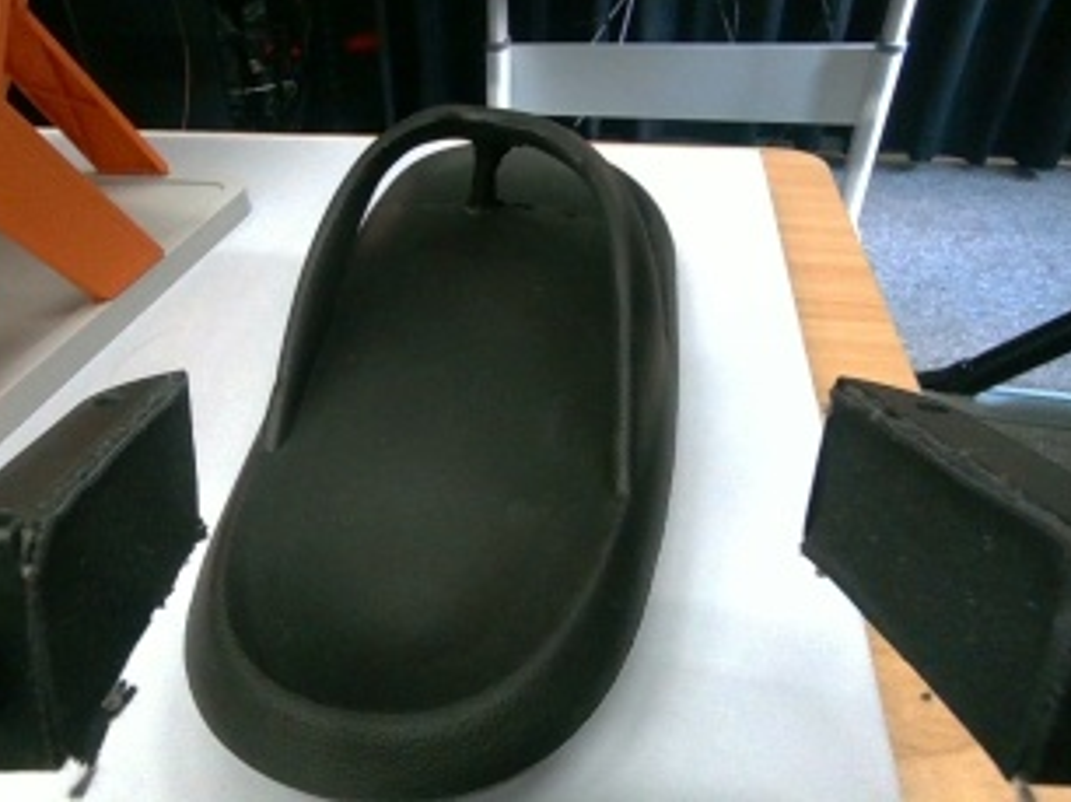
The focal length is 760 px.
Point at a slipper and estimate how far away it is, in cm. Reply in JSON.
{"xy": [428, 565], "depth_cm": 15.2}
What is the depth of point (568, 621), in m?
0.135
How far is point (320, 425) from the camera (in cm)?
18.8
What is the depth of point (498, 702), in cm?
12.2
